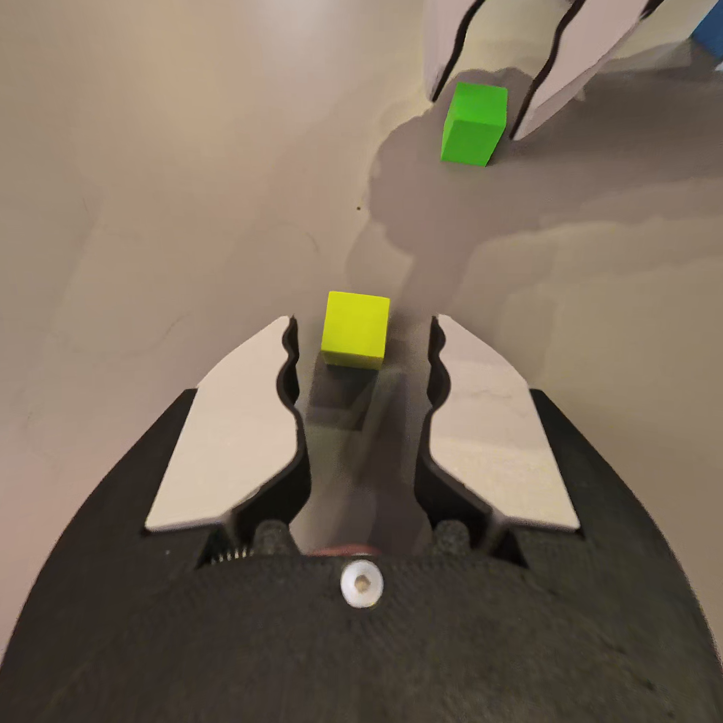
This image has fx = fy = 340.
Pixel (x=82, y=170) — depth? 177 mm or so.
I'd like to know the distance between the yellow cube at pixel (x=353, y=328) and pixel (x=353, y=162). The distance is about 108 mm.
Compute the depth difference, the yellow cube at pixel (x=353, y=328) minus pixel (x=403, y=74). About -63 mm.
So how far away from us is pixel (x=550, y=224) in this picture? Its depth is about 176 mm.
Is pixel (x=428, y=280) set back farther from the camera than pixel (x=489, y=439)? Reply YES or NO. YES
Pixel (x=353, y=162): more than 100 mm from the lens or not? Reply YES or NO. YES
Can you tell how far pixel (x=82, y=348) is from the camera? 155 mm from the camera.
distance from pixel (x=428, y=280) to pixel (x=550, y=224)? I get 75 mm.
